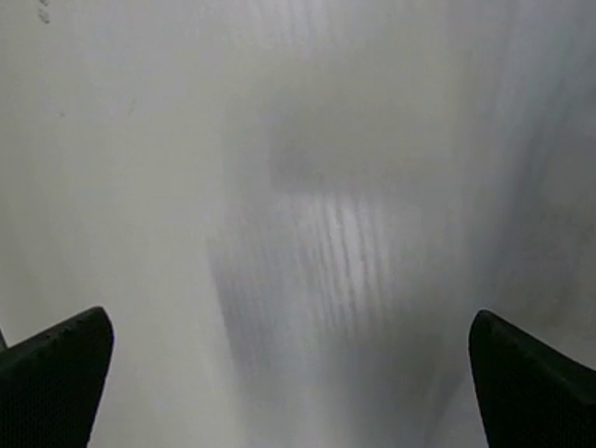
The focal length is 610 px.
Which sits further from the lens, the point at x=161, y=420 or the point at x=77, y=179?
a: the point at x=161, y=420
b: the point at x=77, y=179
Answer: a
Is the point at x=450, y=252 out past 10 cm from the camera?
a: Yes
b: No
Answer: a
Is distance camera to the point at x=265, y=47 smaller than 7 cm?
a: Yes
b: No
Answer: b
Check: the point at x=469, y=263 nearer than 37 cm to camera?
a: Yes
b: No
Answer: a
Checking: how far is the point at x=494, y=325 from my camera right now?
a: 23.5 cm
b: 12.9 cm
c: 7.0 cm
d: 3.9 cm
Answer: b
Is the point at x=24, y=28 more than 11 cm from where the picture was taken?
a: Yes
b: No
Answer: a
